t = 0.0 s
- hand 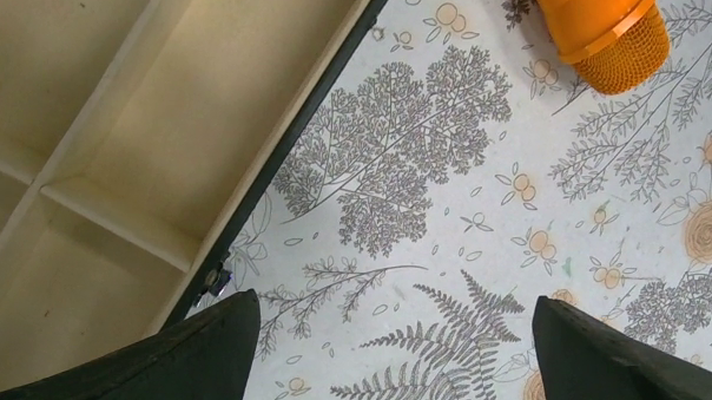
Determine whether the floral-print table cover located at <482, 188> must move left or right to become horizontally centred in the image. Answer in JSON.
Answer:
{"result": "left"}
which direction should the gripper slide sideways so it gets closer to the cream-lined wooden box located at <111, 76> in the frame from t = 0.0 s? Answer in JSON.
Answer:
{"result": "left"}
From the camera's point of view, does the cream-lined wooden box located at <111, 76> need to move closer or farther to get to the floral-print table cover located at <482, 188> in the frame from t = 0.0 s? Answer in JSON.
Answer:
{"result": "farther"}
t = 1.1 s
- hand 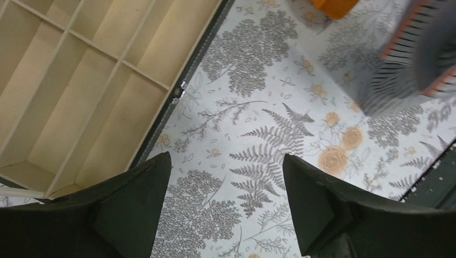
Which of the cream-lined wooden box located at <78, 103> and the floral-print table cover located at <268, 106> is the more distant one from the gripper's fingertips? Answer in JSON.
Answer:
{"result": "cream-lined wooden box"}
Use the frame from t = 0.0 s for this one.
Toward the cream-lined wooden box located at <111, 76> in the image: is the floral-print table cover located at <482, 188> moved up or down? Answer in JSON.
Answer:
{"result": "up"}
